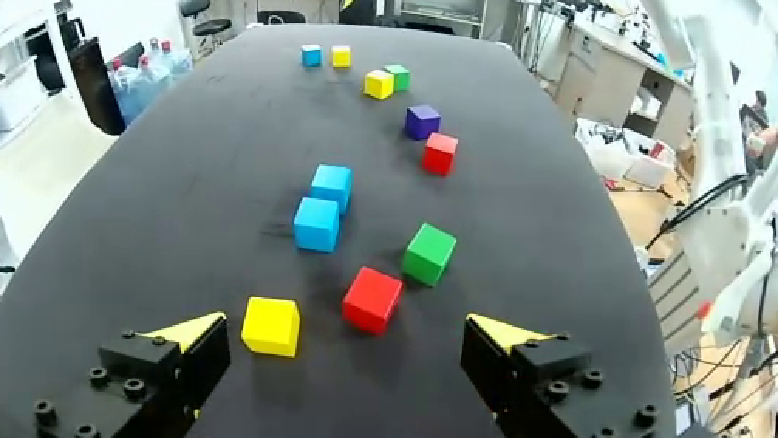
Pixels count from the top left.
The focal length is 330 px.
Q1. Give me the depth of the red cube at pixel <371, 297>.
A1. 20.5 cm.

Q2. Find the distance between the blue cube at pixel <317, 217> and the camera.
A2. 25.3 cm.

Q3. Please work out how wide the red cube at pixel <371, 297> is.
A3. 3.0 cm.

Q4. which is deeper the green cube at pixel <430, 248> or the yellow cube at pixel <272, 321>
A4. The green cube.

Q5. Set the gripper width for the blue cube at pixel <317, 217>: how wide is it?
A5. 3.5 cm.

